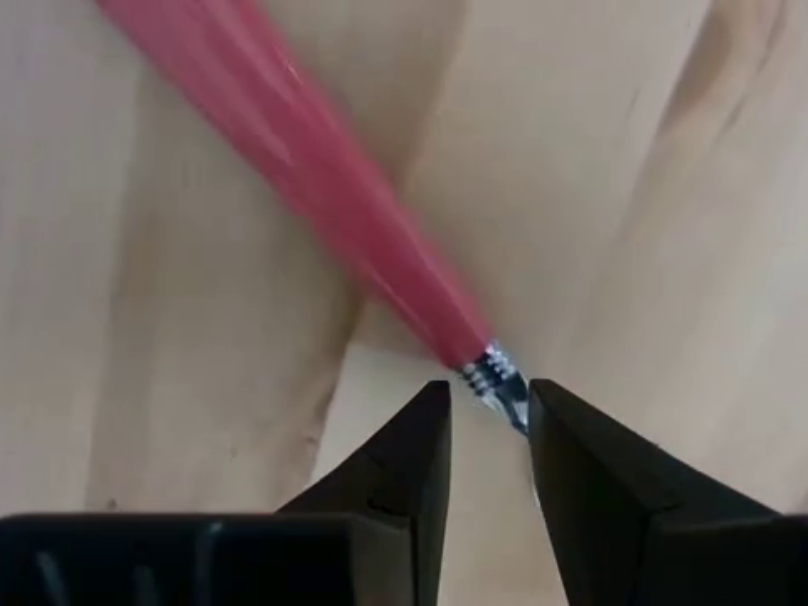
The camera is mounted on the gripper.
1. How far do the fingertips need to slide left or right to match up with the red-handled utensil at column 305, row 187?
Left 3.4 centimeters.
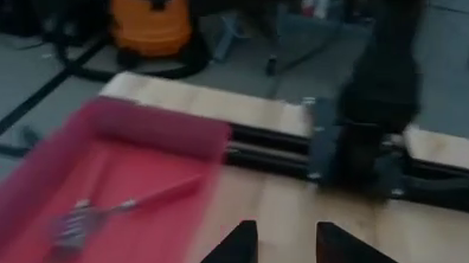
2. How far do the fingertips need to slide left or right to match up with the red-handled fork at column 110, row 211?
Left 17.6 centimeters.
